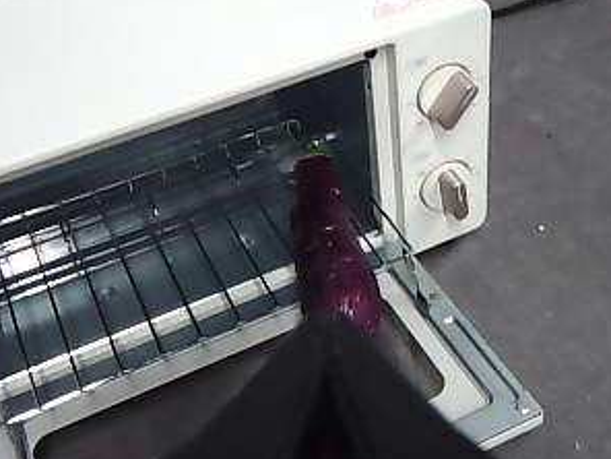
A string stretched from the point at (29, 195) to the open door located at (178, 420) would measure 19.7 centimeters.
The point at (572, 205) lies at roughly 69.0 centimeters from the camera.
The point at (349, 422) lies at a distance from the point at (595, 123) of about 70.4 centimeters.
As far as I can tell, the point at (345, 232) is 55.5 centimeters from the camera.
Measured from the camera, the point at (473, 17) is 52.3 centimeters away.
Ranking the point at (595, 123) and the point at (349, 422) by depth, the farther comes out as the point at (595, 123).
The segment joining the point at (345, 232) and the point at (572, 205) has a length of 22.1 centimeters.
The range from the camera to the open door located at (178, 420) is 60.3 centimeters.
